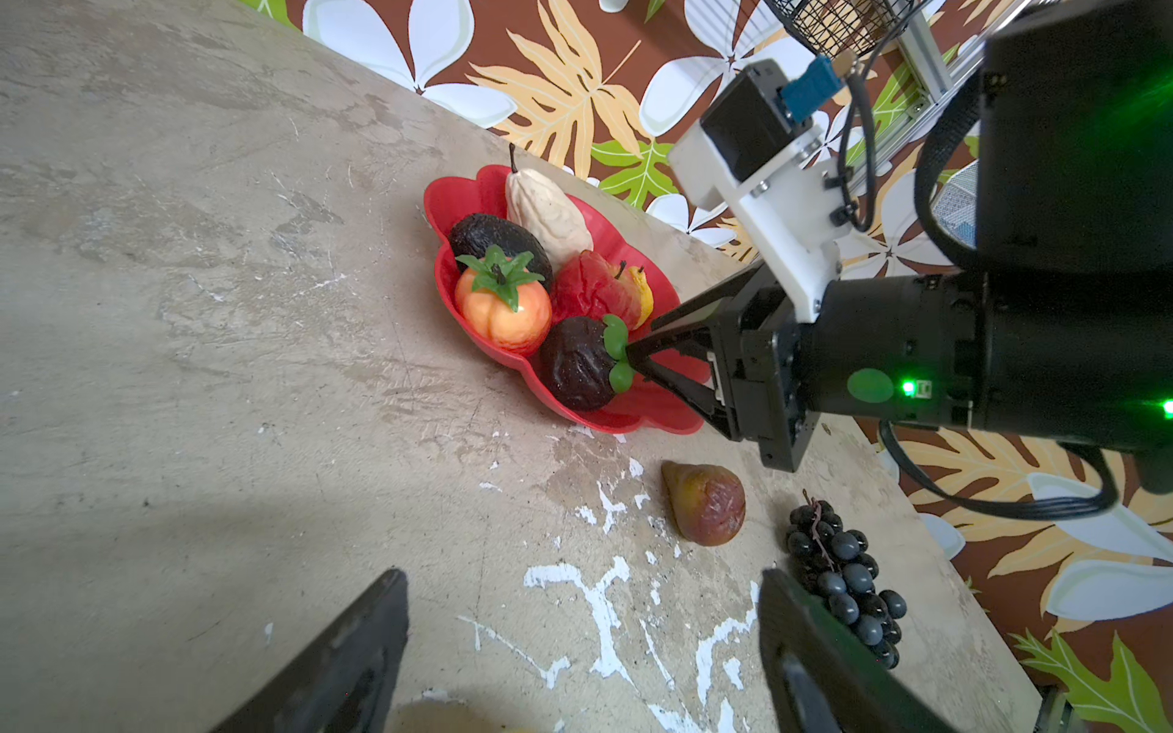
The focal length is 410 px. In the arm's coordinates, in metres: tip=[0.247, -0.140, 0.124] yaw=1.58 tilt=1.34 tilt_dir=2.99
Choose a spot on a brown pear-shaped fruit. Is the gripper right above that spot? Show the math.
Brown pear-shaped fruit: at (706, 492)
Going straight down, the gripper lands at: (415, 701)
Error right in the image ≈ 0.147 m
Error up in the image ≈ 0.109 m
Image right, in the arm's axes = (cos(yaw), sin(yaw)) = (cos(1.58), sin(1.58)) = (-0.009, 1.000)
Image up, in the arm's axes = (-sin(yaw), cos(yaw)) = (-1.000, -0.009)
Move = error right × image right + error up × image up = 0.147 × (-0.009, 1.000) + 0.109 × (-1.000, -0.009) = (-0.110, 0.146) m
Target = tip + move = (0.247, -0.140) + (-0.110, 0.146) = (0.137, 0.006) m
Length of the move = √((-0.110)² + 0.146²) = 0.183 m
Lined up (within 0.02 m)? 0.183 ≥ 0.02, so no
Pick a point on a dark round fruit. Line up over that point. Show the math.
Dark round fruit: at (894, 599)
Going straight down, the gripper lands at: (415, 701)
Error right in the image ≈ 0.324 m
Error up in the image ≈ 0.077 m
Image right, in the arm's axes = (cos(yaw), sin(yaw)) = (cos(1.58), sin(1.58)) = (-0.009, 1.000)
Image up, in the arm's axes = (-sin(yaw), cos(yaw)) = (-1.000, -0.009)
Move = error right × image right + error up × image up = 0.324 × (-0.009, 1.000) + 0.077 × (-1.000, -0.009) = (-0.080, 0.323) m
Target = tip + move = (0.247, -0.140) + (-0.080, 0.323) = (0.167, 0.183) m
Length of the move = √((-0.080)² + 0.323²) = 0.333 m
Lined up before moving (within 0.02 m)? 0.333 ≥ 0.02, so no
